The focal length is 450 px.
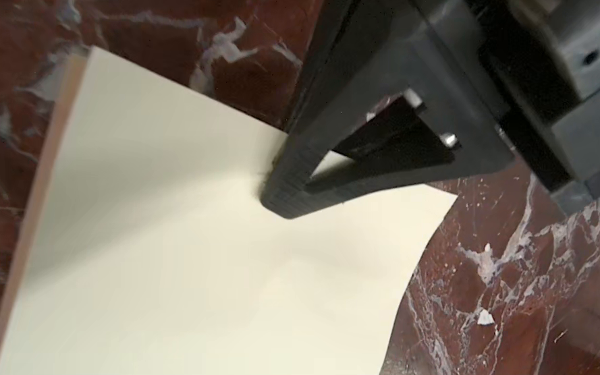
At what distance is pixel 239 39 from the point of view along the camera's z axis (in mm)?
174

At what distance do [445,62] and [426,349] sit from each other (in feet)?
0.613

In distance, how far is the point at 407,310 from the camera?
23.7cm

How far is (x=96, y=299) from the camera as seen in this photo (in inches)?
5.54

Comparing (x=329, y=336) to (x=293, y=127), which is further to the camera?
(x=329, y=336)

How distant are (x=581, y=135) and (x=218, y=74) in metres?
0.124

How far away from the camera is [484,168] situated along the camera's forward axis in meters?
0.136

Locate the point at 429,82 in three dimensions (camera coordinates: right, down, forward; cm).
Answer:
(3.2, -2.4, 10.9)

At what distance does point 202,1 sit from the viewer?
0.166 meters

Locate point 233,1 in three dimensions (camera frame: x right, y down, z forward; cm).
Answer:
(-2.3, -6.4, 17.1)

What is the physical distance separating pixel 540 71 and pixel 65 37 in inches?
5.34

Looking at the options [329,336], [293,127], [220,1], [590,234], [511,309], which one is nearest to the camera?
[293,127]

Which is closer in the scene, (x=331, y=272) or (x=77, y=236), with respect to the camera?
(x=77, y=236)

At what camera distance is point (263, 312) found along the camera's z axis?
17.3cm

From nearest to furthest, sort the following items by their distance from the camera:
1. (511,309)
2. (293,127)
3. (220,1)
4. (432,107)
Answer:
(432,107) < (293,127) < (220,1) < (511,309)

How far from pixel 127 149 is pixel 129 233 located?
0.024m

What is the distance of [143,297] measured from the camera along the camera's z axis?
14.7cm

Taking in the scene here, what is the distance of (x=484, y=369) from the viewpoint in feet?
0.918

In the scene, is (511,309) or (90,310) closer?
(90,310)

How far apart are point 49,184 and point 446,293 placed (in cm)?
20.2

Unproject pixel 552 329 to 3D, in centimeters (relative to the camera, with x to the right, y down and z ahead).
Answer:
(18.9, 9.9, 31.7)

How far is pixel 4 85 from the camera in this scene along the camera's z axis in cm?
14.3
